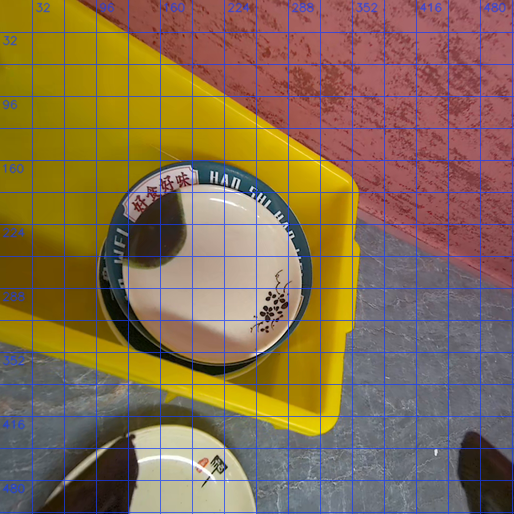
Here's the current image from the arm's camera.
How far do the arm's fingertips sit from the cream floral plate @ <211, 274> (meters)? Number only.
0.222
